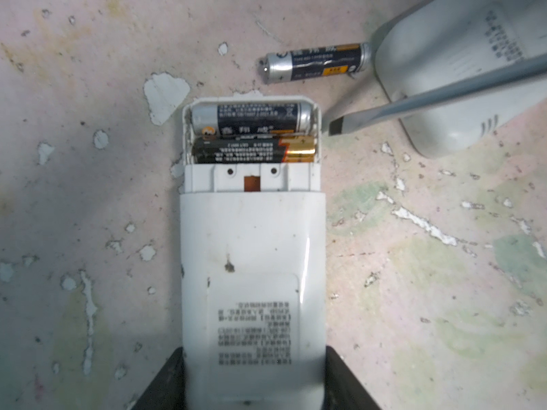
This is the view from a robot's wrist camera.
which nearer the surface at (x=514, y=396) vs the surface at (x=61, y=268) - the surface at (x=61, y=268)
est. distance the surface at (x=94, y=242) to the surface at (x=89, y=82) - 62 millimetres
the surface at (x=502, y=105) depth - 100 millimetres
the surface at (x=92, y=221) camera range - 89 millimetres
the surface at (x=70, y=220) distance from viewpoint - 88 millimetres
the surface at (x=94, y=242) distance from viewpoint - 89 millimetres
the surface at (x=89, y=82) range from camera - 93 millimetres
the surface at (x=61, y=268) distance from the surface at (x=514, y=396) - 209 millimetres
